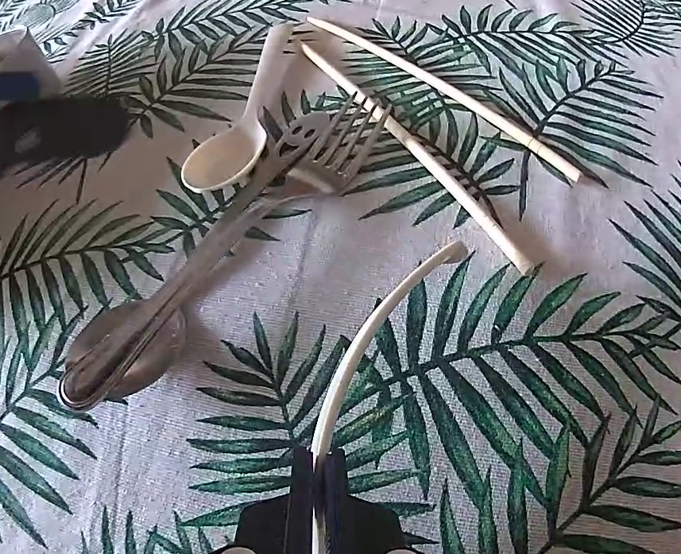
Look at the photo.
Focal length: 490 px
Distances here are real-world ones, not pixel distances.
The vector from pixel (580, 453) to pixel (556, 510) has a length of 2 cm.
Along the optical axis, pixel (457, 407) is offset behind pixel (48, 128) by 4 cm.
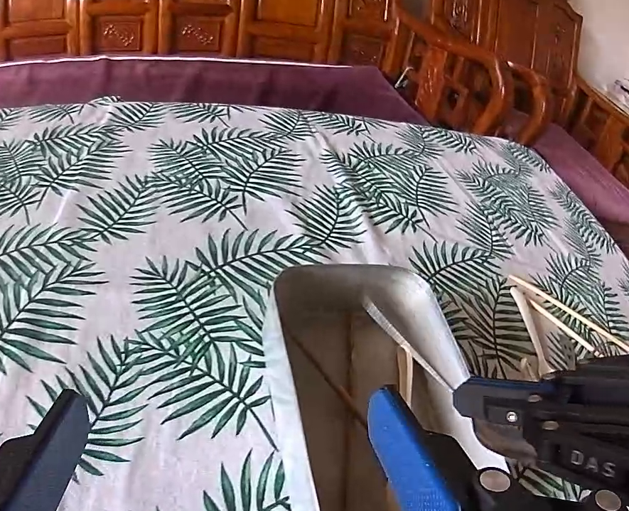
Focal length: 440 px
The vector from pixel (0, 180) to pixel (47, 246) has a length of 14 cm.
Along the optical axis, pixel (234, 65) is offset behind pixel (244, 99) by 16 cm.
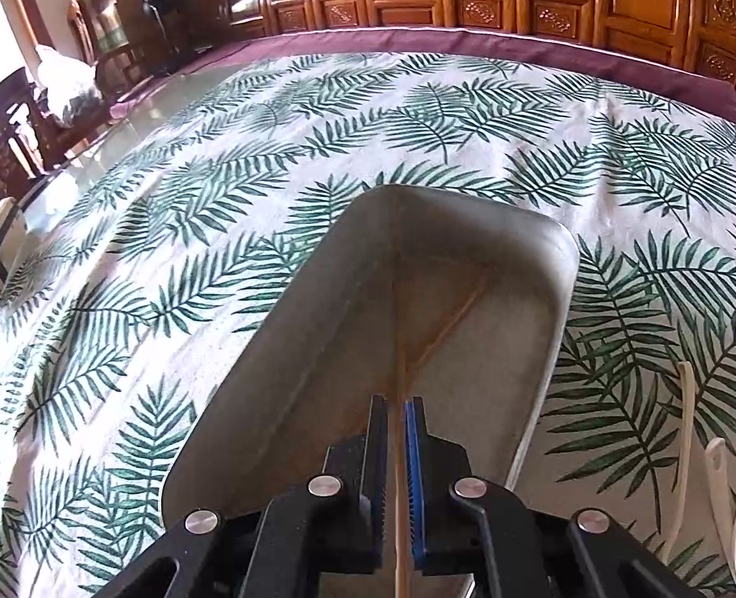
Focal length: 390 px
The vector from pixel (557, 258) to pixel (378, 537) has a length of 16 cm.
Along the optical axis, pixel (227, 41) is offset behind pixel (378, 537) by 130 cm.
